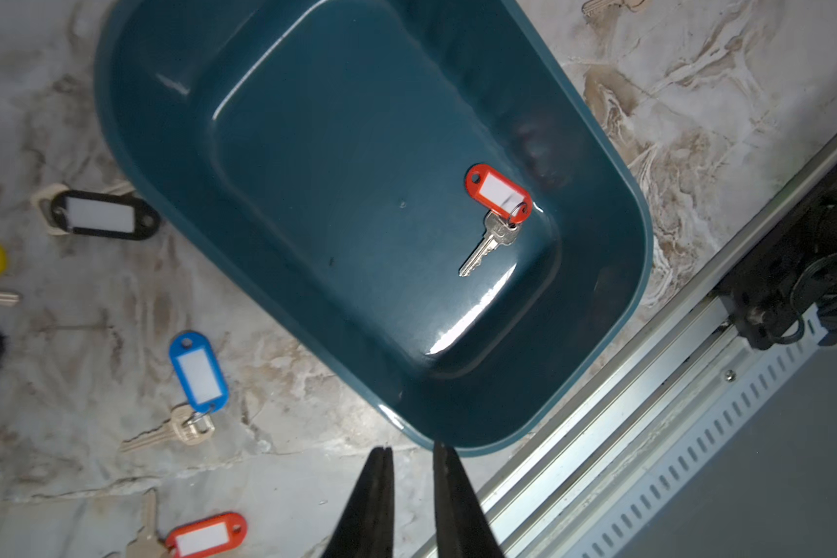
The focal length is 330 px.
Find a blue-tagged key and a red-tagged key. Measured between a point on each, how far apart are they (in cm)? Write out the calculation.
Blue-tagged key: pixel (191, 351), depth ≈ 19.4 cm
Red-tagged key: pixel (504, 198), depth ≈ 21.3 cm
Offset across the image ≈ 20.8 cm
Depth offset = 21.3 − 19.4 = 1.9 cm
Straight-line distance = √(offset across the image² + depth offset²) = √(20.8² + 1.9²) = 20.9 cm
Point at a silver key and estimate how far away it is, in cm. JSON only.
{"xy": [501, 233], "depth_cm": 21.9}
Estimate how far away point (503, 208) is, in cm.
21.4
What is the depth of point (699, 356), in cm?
27.2
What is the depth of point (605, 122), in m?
0.23
